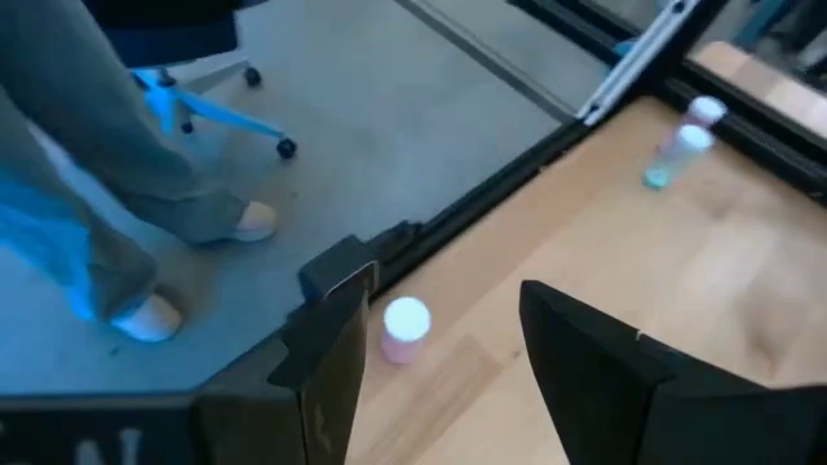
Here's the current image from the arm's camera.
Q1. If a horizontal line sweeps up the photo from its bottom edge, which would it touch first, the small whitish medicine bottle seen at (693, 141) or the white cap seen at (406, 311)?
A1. The white cap

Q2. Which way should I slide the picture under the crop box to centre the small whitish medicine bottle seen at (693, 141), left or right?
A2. Left

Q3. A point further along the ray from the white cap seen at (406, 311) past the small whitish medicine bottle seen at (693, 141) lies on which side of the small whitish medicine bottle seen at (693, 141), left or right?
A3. Right

